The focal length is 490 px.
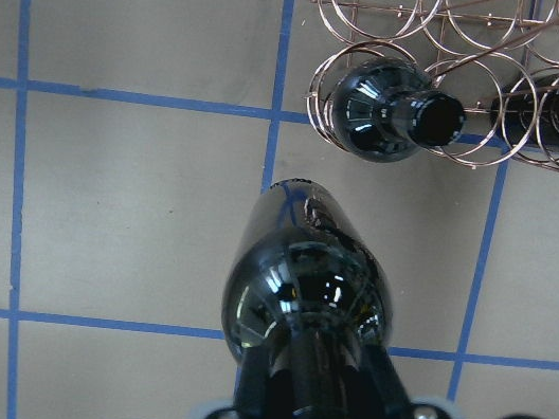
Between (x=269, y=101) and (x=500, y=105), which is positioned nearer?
(x=500, y=105)

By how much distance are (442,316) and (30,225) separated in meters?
0.442

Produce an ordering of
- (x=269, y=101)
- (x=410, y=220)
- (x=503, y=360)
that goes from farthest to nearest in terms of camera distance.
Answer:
(x=503, y=360)
(x=410, y=220)
(x=269, y=101)

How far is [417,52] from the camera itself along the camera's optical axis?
469 millimetres

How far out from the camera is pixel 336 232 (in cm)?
20.4

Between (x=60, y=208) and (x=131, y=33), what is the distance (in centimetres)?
18.8

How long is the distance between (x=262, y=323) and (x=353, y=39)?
0.357 meters

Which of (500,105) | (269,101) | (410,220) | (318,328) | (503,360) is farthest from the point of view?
(503,360)

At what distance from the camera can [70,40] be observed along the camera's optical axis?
17.97 inches

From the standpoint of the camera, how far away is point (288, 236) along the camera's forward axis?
197 millimetres

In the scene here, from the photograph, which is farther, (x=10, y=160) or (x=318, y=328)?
(x=10, y=160)

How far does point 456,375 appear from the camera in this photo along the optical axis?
0.552m

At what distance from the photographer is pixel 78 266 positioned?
0.509 metres

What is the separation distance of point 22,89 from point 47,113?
31mm

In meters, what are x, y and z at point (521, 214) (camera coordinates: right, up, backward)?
(0.253, -0.005, -0.511)

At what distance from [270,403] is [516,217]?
45.6 cm

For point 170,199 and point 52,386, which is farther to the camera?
point 52,386

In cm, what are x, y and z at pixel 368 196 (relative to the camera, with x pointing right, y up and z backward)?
(9.2, 1.4, -50.1)

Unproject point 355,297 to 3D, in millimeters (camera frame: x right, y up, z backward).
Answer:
(28, -33, -182)

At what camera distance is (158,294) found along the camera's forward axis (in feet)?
1.702

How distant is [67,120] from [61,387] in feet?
0.955

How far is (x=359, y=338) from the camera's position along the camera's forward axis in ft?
0.570

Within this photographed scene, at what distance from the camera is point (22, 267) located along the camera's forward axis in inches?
19.96
